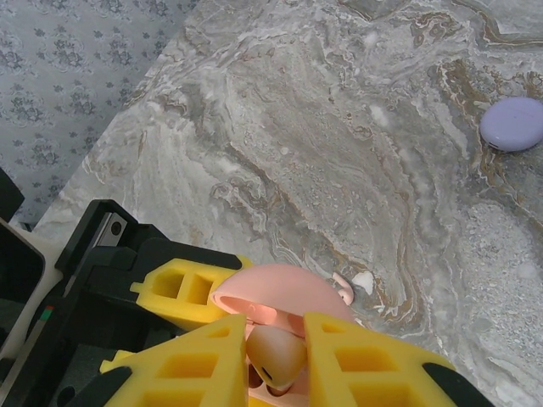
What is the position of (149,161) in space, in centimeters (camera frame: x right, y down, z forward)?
(-19.1, -6.4, 51.2)

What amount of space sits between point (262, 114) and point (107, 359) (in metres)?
0.373

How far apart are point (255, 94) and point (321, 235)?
228 mm

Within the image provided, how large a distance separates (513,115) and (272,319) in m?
0.303

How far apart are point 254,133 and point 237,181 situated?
2.68 inches

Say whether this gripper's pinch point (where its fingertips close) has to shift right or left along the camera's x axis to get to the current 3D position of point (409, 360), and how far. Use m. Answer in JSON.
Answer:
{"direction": "right", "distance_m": 0.026}

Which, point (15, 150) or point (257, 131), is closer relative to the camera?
point (257, 131)

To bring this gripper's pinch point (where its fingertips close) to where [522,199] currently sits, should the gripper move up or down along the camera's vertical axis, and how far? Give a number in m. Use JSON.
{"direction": "up", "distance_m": 0.039}

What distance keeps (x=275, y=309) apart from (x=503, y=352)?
24.8 cm

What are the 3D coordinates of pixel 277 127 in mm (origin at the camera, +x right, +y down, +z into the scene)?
(5, -96, 422)

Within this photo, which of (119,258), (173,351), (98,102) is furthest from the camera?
(98,102)

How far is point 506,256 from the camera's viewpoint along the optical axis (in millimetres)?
269

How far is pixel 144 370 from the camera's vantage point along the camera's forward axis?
6.3cm

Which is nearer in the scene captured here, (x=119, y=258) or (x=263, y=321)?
(x=263, y=321)

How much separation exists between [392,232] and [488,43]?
22.0 centimetres

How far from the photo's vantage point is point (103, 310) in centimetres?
12.4

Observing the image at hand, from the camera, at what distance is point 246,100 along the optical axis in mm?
463

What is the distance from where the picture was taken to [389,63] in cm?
38.0

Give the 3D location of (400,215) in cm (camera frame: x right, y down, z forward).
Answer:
(12.3, 1.2, 31.8)

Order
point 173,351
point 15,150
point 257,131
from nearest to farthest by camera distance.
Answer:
point 173,351 < point 257,131 < point 15,150

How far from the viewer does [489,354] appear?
25.3 centimetres

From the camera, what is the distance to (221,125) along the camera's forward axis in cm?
46.8

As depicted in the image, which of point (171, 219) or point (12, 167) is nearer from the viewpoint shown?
point (171, 219)

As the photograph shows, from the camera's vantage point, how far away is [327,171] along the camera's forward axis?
14.50 inches

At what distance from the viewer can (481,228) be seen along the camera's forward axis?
28.3 centimetres

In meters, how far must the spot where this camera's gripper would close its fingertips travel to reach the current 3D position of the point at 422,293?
0.236

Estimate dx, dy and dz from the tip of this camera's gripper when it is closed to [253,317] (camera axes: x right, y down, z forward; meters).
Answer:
(-0.007, -0.003, 0.001)
